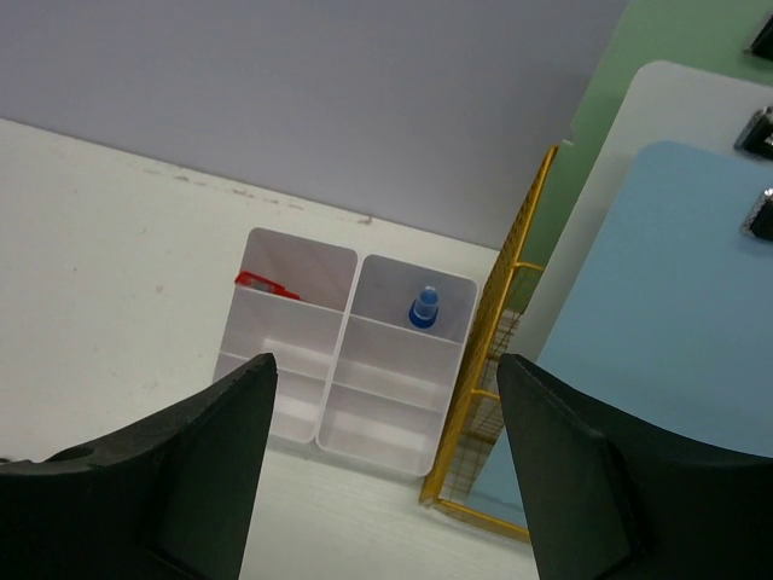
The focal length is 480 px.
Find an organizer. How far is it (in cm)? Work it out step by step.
Location: (342, 399)
Endpoints: (227, 321), (455, 381)
Apparent span = √((455 − 227)² + (381 − 321)²) = 236 px
Real span ≈ 19.2 cm
Depth = focal length × real span / apparent span = 480 × 19.2 / 236 = 39.1 cm
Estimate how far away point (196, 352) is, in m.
0.476
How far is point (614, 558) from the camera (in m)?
0.074
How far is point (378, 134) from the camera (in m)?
0.446
